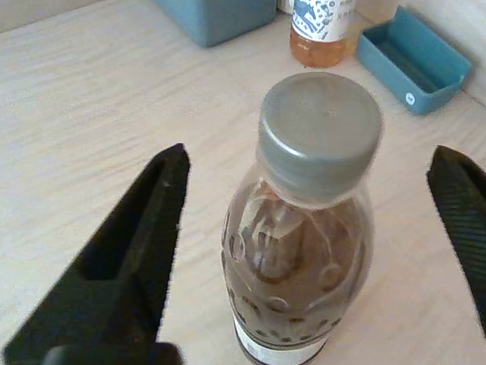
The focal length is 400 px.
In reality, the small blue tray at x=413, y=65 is 3.0 inches wide.
